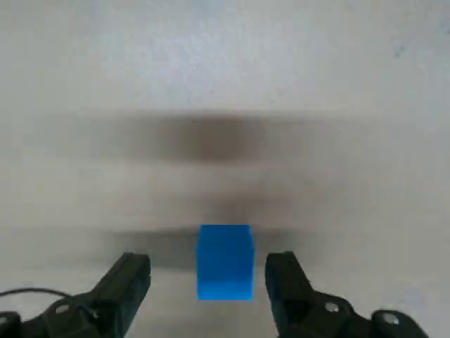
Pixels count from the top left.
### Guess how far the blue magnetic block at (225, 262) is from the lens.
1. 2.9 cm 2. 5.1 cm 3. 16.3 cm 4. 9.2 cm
3

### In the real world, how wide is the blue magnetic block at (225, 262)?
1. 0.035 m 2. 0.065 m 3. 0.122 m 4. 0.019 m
1

